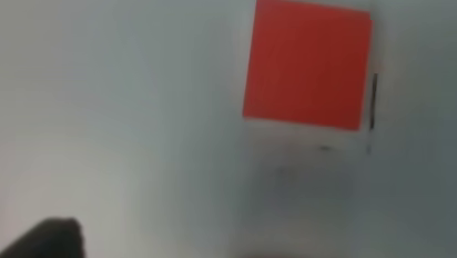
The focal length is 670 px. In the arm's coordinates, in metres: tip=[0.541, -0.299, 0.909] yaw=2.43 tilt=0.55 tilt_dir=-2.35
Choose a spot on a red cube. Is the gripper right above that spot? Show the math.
Red cube: at (307, 48)
Where the gripper would land: (278, 208)
Offset right in the picture ≈ 0.008 m
Offset up in the picture ≈ 0.055 m
Picture right, in the arm's axes = (cos(yaw), sin(yaw)) = (cos(2.43), sin(2.43)) = (-0.757, 0.653)
Picture up, in the arm's axes = (-sin(yaw), cos(yaw)) = (-0.653, -0.757)
Move = offset right · picture right + offset up · picture up = 0.008 · (-0.757, 0.653) + 0.055 · (-0.653, -0.757) = (-0.042, -0.036) m
Target = tip + move = (0.541, -0.299) + (-0.042, -0.036) = (0.499, -0.335) m
Distance to move = √((-0.042)² + (-0.036)²) = 0.055 m
Lined up (within 0.02 m)? 0.055 ≥ 0.02, so no
